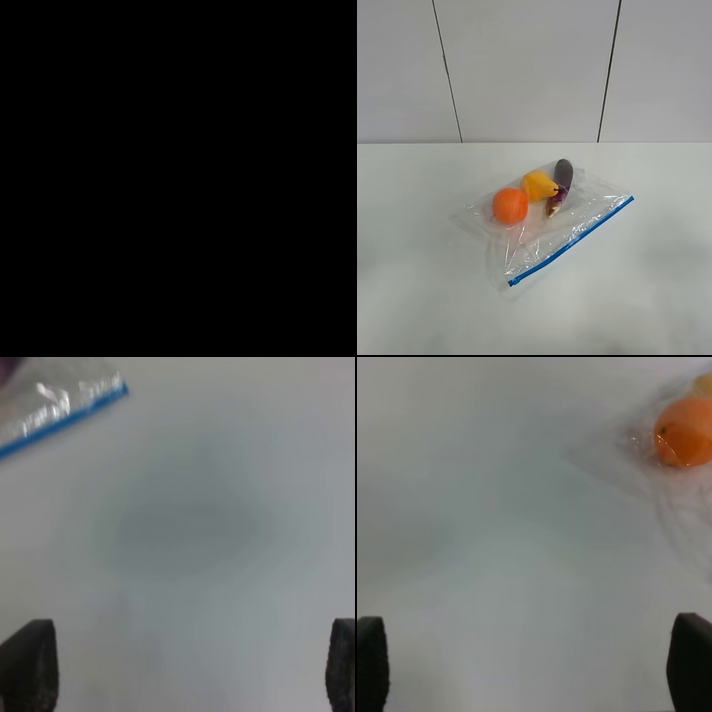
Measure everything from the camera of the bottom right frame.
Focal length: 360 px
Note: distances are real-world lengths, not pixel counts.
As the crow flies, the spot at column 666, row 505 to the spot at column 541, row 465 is 0.14m.
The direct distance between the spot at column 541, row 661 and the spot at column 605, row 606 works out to 0.08m.
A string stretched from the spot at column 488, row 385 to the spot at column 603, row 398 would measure 0.14m.
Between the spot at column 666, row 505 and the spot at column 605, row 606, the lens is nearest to the spot at column 605, row 606.
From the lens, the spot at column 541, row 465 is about 0.40m away.
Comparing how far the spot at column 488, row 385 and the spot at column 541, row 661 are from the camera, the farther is the spot at column 488, row 385.
